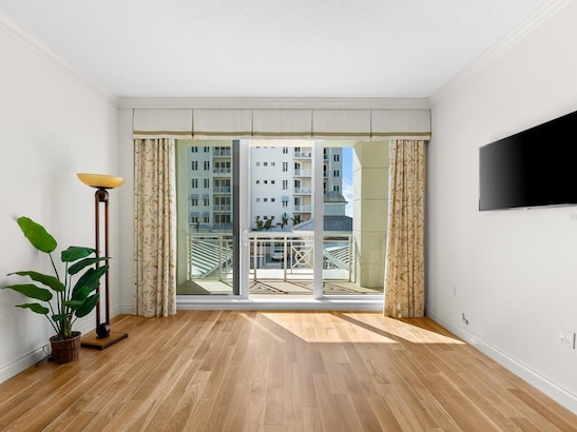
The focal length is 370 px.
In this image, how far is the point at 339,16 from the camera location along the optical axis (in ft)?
8.67

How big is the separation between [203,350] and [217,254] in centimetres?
173

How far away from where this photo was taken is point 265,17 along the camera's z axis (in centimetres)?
265

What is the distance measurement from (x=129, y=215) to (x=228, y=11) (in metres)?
2.87

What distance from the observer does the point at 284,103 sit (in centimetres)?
448

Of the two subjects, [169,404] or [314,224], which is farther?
[314,224]

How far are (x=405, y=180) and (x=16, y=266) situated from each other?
4044 millimetres

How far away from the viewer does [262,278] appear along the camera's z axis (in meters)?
5.78

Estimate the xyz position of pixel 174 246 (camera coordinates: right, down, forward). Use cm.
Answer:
(-140, 37, 448)

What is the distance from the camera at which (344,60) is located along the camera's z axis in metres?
3.37

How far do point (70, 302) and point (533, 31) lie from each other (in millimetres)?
4065

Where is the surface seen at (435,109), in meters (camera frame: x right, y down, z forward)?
(1.73, -1.27, 4.45)

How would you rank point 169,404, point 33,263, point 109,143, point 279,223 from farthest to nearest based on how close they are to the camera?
point 279,223 > point 109,143 > point 33,263 > point 169,404

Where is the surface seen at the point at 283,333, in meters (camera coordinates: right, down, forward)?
(-0.06, 1.21, 3.81)

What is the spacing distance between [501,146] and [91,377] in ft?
12.0

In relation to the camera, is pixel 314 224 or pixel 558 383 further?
pixel 314 224

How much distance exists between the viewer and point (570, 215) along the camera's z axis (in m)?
2.43

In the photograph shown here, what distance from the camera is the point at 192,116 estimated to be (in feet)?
14.7

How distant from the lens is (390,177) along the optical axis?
4578mm

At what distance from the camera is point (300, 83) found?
12.9 ft

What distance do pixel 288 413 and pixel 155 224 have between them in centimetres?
294

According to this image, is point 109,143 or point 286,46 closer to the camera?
point 286,46

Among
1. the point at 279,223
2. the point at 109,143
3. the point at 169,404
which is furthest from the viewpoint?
the point at 279,223
